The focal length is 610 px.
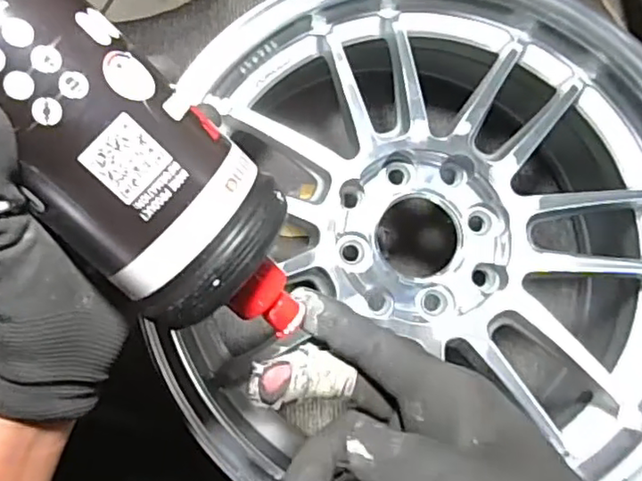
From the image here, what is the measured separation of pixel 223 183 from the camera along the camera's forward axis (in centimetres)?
23.9

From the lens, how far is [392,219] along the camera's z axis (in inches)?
24.66

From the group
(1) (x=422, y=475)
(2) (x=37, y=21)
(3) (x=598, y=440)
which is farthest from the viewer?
(3) (x=598, y=440)

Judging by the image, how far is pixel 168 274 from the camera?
237 millimetres

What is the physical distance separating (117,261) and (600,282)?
49.6cm

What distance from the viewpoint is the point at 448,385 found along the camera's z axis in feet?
0.932

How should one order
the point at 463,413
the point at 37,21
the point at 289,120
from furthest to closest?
the point at 289,120, the point at 463,413, the point at 37,21

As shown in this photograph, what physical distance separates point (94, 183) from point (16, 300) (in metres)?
0.058

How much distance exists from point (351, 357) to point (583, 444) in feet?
0.809

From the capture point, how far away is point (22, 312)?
0.773ft

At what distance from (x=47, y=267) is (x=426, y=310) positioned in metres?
0.302

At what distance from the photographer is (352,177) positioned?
1.493 ft

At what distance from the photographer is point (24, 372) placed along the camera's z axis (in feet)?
0.812

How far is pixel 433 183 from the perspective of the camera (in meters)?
0.478

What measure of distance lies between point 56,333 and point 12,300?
2.6 centimetres

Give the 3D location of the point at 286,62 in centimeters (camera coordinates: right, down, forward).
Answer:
(-2.8, -14.3, 47.5)

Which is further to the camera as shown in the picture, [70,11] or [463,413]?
[463,413]

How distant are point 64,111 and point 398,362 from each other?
7.05 inches

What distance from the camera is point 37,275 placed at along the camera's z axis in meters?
0.234

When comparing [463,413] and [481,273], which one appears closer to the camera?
[463,413]

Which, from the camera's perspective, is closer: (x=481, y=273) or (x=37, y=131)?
(x=37, y=131)

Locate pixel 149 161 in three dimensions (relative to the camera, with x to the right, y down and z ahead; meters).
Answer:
(-0.065, -0.030, 0.223)

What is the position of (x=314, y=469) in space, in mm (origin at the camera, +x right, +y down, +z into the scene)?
(-5, 99, 286)
